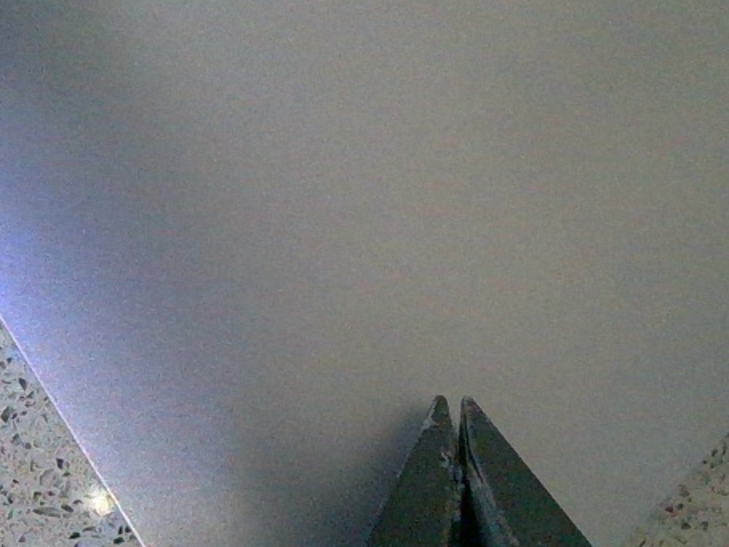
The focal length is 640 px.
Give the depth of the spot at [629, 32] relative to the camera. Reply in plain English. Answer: I'd say 14.8 centimetres.
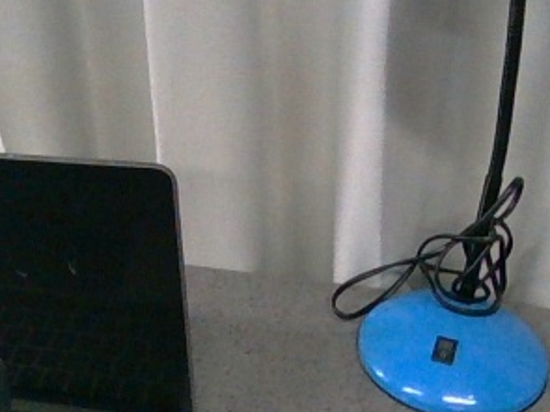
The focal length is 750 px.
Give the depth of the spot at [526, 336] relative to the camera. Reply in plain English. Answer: I'd say 56.3 centimetres.
